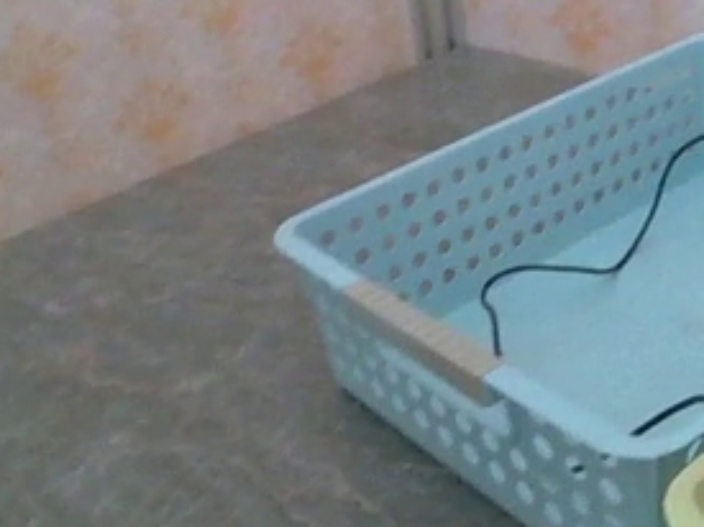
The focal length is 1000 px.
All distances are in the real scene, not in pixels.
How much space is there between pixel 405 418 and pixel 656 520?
13.7 cm

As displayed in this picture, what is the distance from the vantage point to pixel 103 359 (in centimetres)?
51.5

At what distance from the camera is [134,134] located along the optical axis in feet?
2.38

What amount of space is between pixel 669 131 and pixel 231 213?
270 mm

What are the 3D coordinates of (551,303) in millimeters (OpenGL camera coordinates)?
(97, -19, -482)

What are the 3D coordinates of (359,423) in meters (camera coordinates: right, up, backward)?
(0.004, -0.069, -0.436)

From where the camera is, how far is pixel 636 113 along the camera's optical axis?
20.55 inches

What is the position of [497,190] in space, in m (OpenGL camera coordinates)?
(0.071, 0.036, -0.484)

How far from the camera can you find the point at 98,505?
421 millimetres

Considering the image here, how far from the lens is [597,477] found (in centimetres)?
30.2

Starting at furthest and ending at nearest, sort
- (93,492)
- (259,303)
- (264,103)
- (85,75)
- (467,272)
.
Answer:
(264,103) > (85,75) > (259,303) > (467,272) > (93,492)

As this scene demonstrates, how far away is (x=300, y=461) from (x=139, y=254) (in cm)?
23.4

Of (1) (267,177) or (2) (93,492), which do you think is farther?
(1) (267,177)

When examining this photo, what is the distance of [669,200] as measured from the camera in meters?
0.55

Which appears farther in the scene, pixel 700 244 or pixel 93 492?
pixel 700 244

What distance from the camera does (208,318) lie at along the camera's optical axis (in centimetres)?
53.2

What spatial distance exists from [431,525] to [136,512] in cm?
12.2

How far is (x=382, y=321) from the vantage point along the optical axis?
0.35m

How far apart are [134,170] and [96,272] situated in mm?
152

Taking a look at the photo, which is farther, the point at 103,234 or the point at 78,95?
the point at 78,95

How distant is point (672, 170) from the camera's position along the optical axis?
21.73 inches

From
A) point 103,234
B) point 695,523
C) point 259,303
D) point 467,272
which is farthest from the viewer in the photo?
point 103,234

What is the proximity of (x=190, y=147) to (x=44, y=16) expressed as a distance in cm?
14.4
